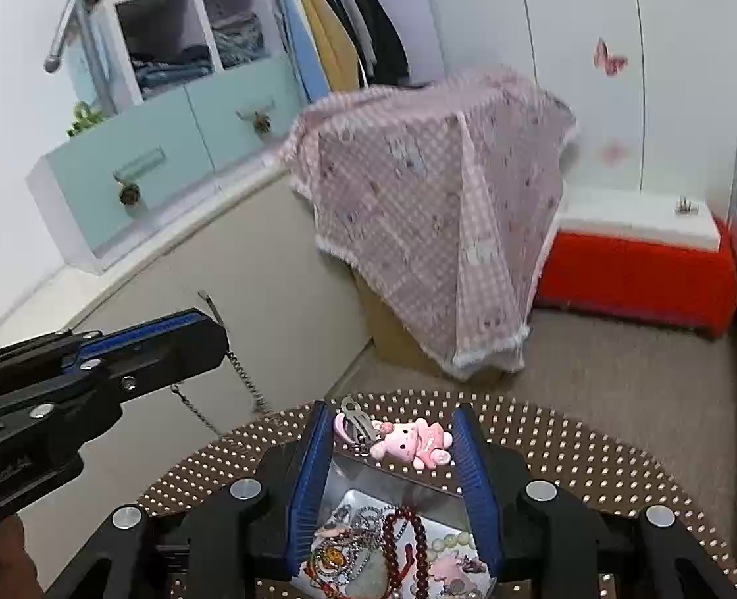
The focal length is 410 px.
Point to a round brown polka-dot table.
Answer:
(556, 449)

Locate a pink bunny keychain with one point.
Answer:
[415,442]

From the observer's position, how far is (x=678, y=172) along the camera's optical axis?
1087mm

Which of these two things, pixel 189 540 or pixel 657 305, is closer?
pixel 189 540

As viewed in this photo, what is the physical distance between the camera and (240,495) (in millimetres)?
75

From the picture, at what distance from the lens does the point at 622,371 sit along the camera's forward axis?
1.09 metres

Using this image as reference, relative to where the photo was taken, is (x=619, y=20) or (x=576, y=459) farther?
(x=619, y=20)

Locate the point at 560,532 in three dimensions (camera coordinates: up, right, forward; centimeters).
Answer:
(-4.2, 3.5, 5.9)

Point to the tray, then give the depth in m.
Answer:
(372, 476), 0.251 m

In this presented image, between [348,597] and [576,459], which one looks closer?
[348,597]

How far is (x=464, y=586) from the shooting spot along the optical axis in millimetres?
209

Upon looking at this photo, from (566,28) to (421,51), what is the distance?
53.5 cm

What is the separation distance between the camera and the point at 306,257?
1097 mm

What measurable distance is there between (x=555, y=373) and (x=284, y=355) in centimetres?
82.8

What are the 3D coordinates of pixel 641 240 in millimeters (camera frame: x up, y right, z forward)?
(190, 838, 1041)

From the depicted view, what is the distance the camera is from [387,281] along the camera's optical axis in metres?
1.12

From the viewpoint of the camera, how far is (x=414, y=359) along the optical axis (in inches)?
51.13

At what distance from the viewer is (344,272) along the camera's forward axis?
1.24 m

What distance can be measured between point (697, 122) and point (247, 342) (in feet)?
5.17

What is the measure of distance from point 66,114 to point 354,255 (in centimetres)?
98.0
